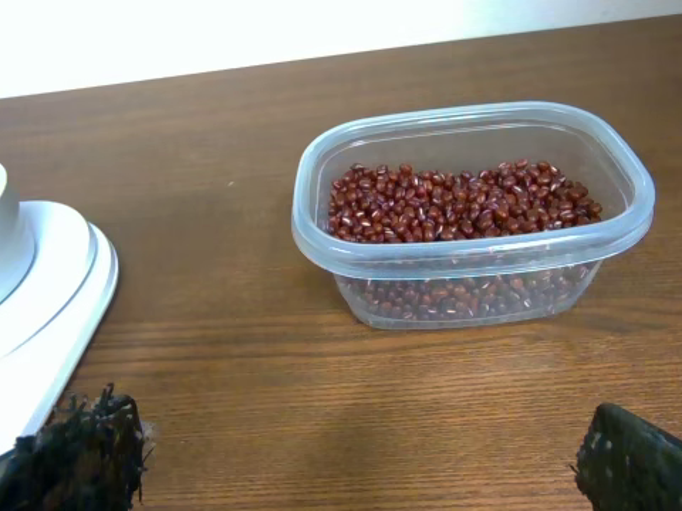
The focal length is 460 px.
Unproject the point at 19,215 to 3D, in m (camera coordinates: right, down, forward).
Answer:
(-0.177, -0.022, 0.263)

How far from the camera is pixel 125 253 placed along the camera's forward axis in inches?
13.00

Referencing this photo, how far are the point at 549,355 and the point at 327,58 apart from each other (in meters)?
0.440

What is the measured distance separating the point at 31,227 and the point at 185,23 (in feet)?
1.118

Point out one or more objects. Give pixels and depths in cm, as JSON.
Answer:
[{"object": "tub", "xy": [486, 291], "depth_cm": 20.5}, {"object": "scale", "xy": [46, 305], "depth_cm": 25.1}]

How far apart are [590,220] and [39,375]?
28.1 centimetres

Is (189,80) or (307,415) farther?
(189,80)

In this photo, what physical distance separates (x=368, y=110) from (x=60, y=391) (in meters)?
0.328

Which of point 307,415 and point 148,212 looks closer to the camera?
point 307,415

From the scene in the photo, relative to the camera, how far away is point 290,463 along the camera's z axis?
0.671 ft

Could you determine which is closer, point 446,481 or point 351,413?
point 446,481

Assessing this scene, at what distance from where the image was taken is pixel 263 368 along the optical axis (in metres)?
0.243

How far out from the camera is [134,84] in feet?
1.855

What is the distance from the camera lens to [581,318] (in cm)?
23.4

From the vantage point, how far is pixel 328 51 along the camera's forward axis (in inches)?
21.46

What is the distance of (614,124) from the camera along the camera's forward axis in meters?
0.358

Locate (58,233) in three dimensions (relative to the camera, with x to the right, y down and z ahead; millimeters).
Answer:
(-171, -13, 290)

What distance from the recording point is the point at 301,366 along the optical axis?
0.789 ft
